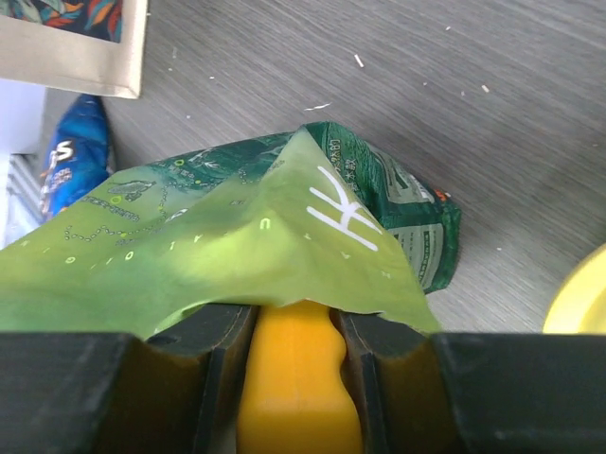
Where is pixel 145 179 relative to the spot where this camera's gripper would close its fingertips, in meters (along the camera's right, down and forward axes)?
(-0.087, -0.045, 0.060)

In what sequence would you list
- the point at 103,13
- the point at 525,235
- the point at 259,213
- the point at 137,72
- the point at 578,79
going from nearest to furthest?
1. the point at 259,213
2. the point at 578,79
3. the point at 525,235
4. the point at 103,13
5. the point at 137,72

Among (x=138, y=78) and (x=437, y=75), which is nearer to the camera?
(x=437, y=75)

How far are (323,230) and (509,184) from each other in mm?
177

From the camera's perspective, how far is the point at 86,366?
0.033 meters

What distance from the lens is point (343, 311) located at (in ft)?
0.313

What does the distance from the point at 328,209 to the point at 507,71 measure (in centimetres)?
18.1

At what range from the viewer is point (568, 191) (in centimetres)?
22.4

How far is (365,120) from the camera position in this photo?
11.28 inches

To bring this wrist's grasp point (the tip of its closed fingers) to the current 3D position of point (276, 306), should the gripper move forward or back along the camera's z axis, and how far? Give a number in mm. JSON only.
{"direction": "back", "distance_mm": 47}

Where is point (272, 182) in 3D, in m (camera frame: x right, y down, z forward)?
(-0.012, -0.016, 0.135)

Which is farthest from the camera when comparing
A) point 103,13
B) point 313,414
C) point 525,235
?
point 103,13

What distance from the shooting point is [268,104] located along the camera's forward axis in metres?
0.334

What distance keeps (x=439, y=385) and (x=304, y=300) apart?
6.8cm

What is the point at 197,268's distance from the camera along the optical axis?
0.402ft

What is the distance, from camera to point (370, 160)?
0.190 meters

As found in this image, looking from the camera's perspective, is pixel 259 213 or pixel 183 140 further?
pixel 183 140

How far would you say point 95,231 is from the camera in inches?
6.90

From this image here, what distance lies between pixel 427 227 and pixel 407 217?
2.5 cm

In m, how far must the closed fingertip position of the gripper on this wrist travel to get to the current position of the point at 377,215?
0.054

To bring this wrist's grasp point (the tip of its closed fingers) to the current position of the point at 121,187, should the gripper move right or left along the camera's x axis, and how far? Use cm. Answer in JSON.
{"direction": "left", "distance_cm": 9.8}

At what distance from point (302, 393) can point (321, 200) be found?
7.3cm

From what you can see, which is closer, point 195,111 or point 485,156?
point 485,156

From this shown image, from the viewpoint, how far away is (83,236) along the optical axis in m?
0.172

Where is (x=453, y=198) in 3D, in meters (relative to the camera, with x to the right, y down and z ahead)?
(0.105, -0.020, 0.262)

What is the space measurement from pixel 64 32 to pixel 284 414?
0.422 m

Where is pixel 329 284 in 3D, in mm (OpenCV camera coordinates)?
(7, 17, 106)
